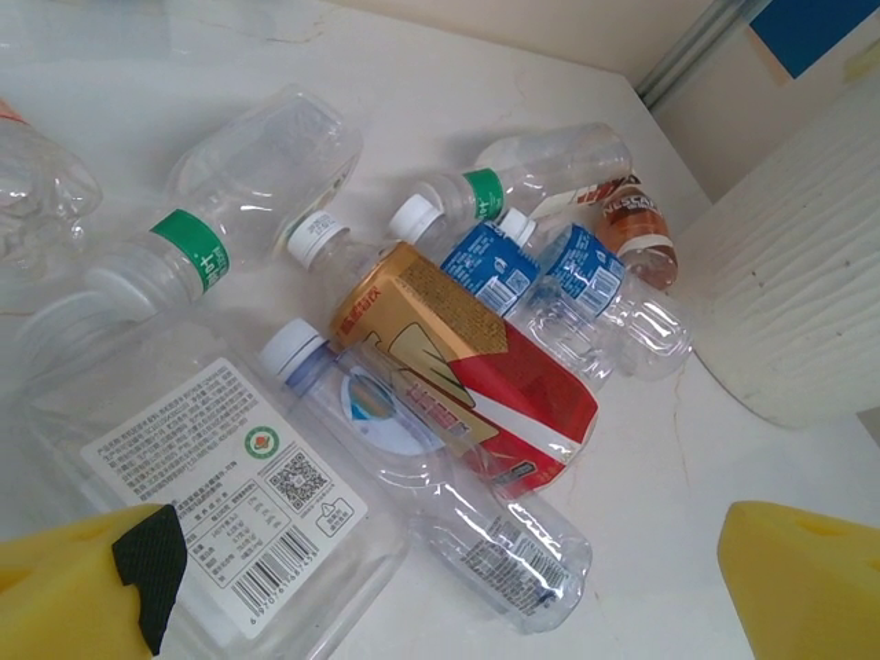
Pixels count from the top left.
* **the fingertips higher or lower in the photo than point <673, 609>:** higher
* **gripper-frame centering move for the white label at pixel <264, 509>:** 6.6 centimetres to the left; 7.1 centimetres down
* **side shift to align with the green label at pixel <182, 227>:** 11.8 centimetres to the left
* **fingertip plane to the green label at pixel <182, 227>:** 16.5 centimetres
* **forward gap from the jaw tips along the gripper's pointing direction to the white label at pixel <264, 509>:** 7.8 centimetres
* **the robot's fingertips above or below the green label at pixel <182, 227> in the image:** below
